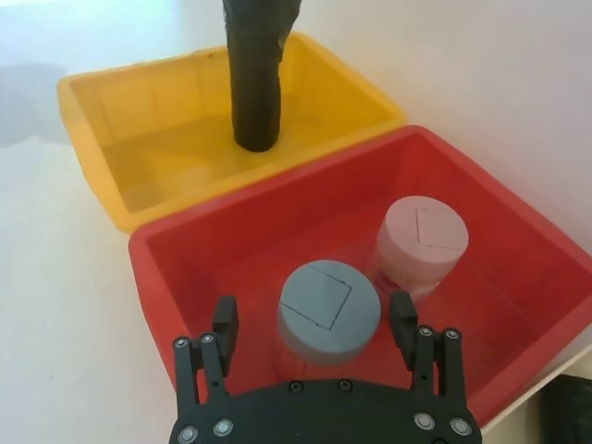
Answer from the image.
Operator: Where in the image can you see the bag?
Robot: I can't find the bag in this picture.
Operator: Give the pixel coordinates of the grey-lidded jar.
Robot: column 328, row 305
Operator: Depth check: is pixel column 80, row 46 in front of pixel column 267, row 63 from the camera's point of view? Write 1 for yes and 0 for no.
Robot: 0
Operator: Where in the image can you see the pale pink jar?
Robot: column 422, row 240
